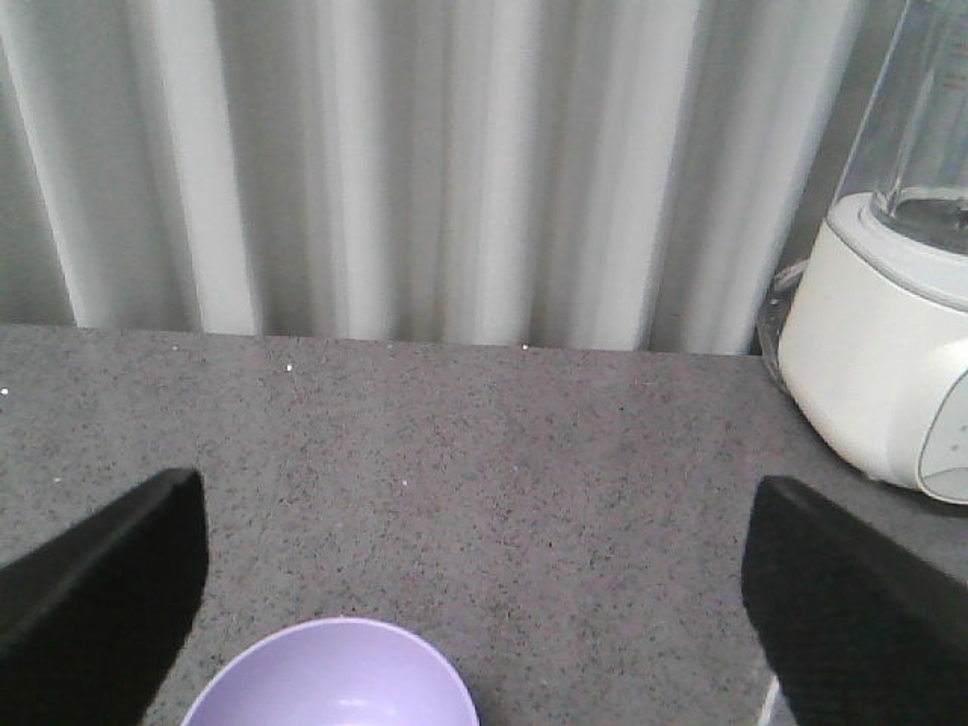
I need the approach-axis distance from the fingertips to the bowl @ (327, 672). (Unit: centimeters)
19.9
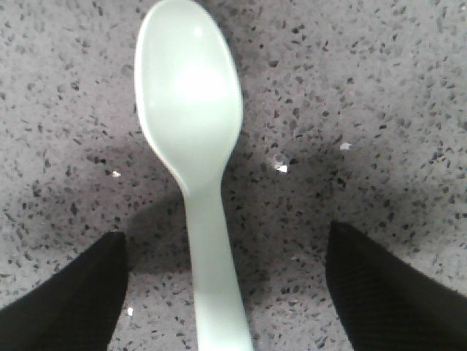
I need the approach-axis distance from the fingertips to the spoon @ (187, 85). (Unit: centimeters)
1.7
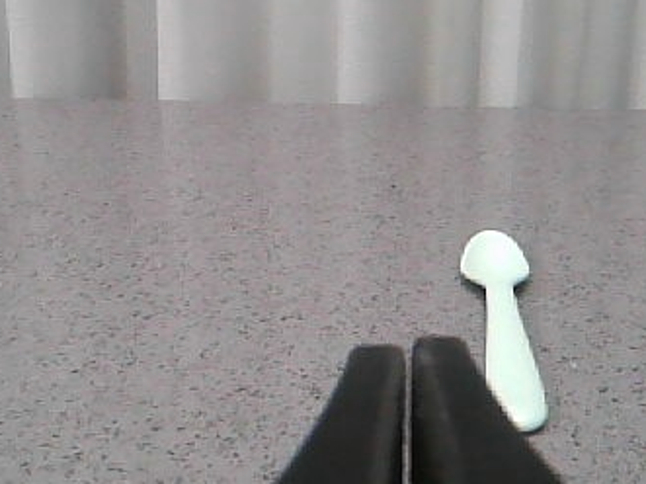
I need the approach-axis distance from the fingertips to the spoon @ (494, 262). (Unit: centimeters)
31.2
